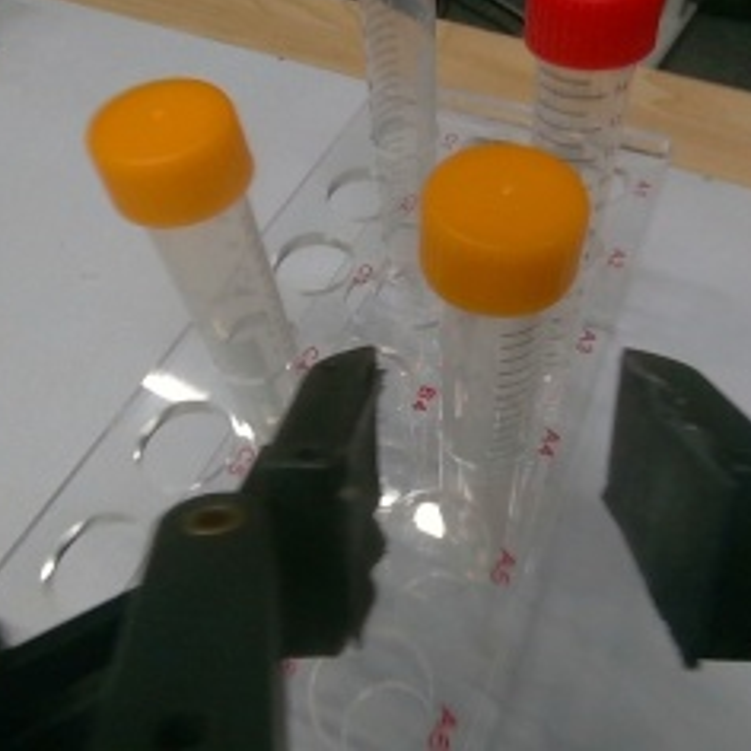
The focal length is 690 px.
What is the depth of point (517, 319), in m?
0.089
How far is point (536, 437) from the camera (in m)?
0.118
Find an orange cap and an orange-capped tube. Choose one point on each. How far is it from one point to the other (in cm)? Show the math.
Orange cap: pixel (163, 132), depth ≈ 9.3 cm
Orange-capped tube: pixel (507, 202), depth ≈ 8.3 cm
Offset in the image plane ≈ 4.7 cm
Depth offset = 9.3 - 8.3 = 1.0 cm
Straight-line distance = √(offset in the image plane² + depth offset²) = √(4.7² + 1.0²) = 4.8 cm
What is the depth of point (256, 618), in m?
0.054
